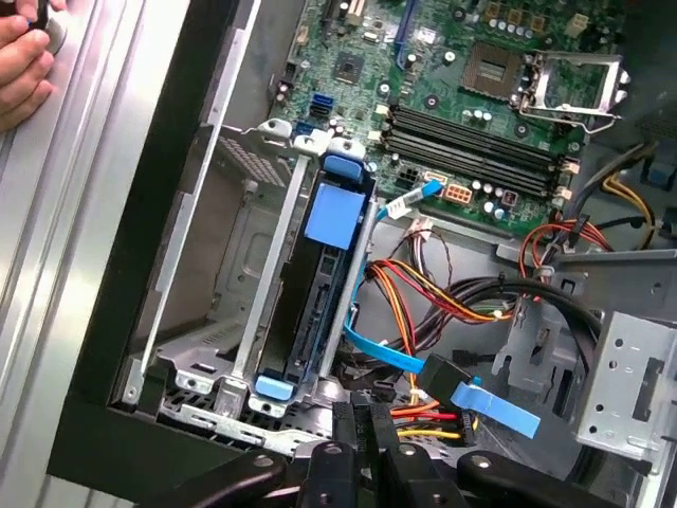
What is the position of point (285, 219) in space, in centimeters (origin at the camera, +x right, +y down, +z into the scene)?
(-2.5, -1.9, 19.7)

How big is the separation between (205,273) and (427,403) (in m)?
0.19

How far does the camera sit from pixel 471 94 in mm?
335

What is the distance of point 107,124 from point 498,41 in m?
0.34

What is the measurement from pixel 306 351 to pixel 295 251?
0.05 m

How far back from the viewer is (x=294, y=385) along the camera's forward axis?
0.629 feet

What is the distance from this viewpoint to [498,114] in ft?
1.10

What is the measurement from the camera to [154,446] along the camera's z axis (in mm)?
176

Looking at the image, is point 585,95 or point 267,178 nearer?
point 267,178

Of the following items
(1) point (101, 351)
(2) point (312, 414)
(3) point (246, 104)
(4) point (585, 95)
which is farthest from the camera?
(4) point (585, 95)

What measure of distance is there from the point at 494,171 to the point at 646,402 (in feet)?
0.64

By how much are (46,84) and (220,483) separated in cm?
39.0

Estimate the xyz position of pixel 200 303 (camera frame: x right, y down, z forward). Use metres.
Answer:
(-0.100, 0.032, 0.302)

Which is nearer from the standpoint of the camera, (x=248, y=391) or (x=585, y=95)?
(x=248, y=391)

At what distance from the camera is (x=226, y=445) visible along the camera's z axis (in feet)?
0.58

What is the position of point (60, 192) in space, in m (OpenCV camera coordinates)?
(-0.239, -0.058, 0.356)

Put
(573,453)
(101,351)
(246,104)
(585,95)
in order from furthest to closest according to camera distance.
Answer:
(585,95), (246,104), (573,453), (101,351)

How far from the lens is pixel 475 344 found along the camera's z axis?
0.35m

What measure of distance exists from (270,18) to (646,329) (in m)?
0.28

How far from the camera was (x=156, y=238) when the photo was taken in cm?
17.8

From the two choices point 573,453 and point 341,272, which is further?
point 573,453

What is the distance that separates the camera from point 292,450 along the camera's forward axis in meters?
0.18

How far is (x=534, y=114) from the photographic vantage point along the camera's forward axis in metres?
0.33
